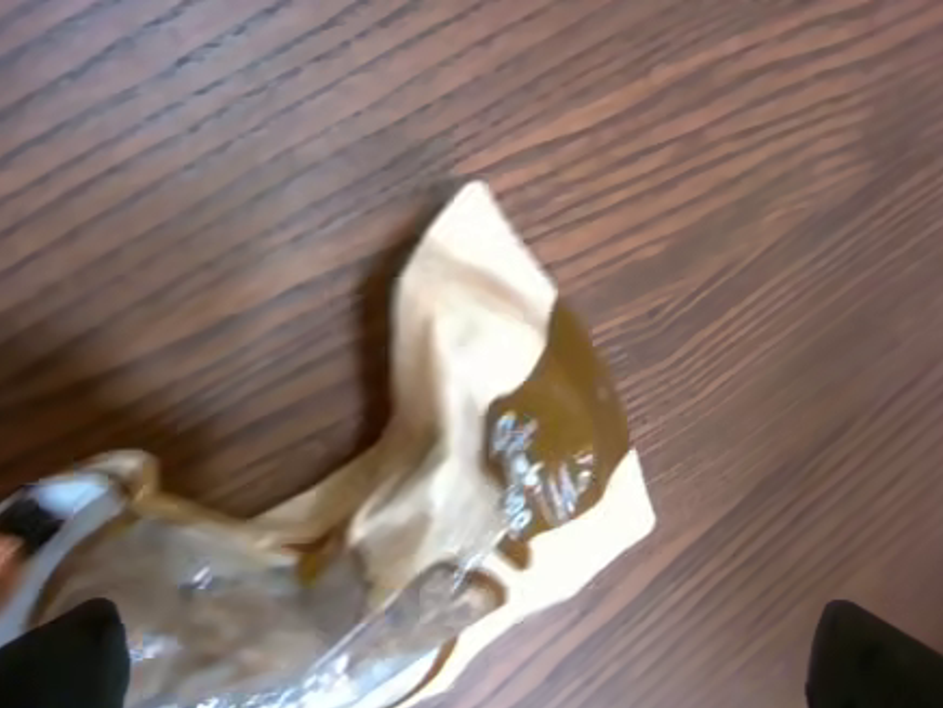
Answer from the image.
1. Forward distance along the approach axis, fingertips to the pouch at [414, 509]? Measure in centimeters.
8.3
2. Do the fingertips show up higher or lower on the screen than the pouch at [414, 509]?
lower
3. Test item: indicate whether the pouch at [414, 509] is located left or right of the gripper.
left
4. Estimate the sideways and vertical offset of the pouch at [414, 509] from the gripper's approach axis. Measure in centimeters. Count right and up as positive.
-1.1, -3.8
